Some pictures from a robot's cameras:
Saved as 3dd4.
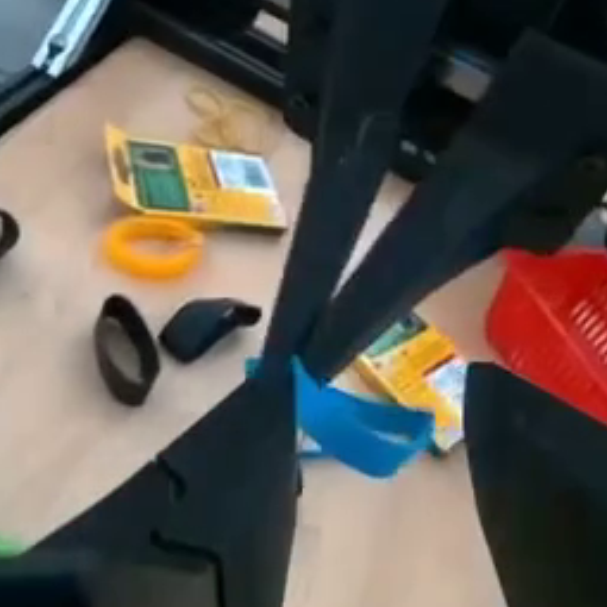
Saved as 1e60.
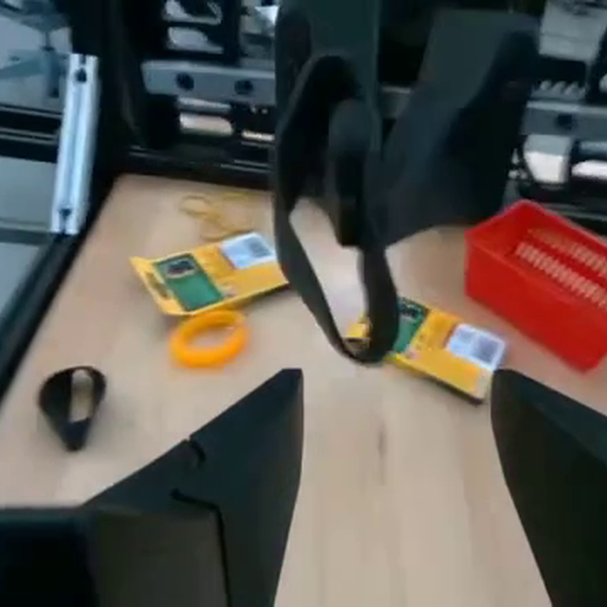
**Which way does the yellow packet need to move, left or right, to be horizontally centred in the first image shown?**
right

